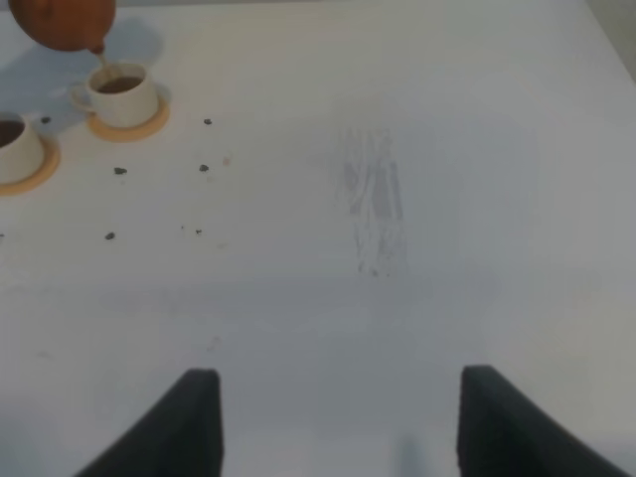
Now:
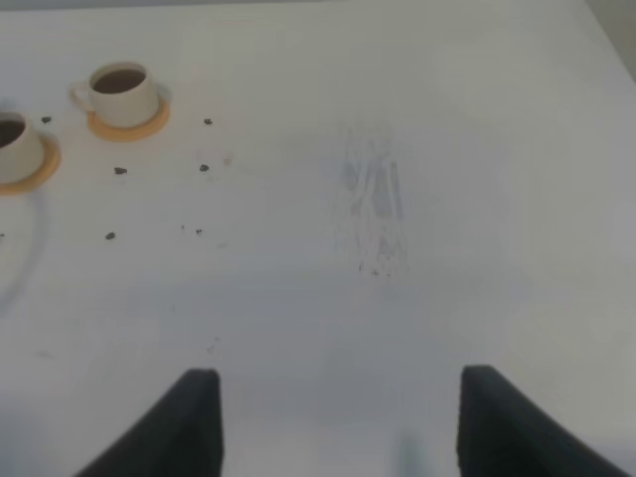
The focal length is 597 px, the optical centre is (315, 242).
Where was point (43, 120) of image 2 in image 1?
[42, 121]
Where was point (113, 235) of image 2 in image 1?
[113, 235]
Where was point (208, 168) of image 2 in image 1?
[207, 168]
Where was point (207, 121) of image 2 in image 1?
[206, 121]
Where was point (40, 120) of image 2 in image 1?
[39, 121]
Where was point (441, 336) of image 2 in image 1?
[441, 336]
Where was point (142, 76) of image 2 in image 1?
[142, 76]
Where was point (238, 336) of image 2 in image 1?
[238, 336]
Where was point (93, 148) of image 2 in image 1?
[93, 148]
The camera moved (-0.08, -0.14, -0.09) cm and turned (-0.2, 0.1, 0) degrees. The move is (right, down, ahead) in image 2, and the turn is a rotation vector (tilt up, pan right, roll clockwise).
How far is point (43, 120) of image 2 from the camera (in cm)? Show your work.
In image 1: (42, 121)
Lens distortion: small
Corrected for the turn = (42, 121) rotated by (0.2, -0.1, 0) degrees = (41, 119)
Shift in x = 41 - 43 = -2 px, too small to triangulate
Depth ≈ 56.6 cm
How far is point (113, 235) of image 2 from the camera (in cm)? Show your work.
In image 1: (113, 235)
Lens distortion: small
Corrected for the turn = (113, 235) rotated by (0.2, -0.1, 0) degrees = (112, 233)
Shift in y = 233 - 235 = -2 px, too small to triangulate
Depth ≈ 47.3 cm
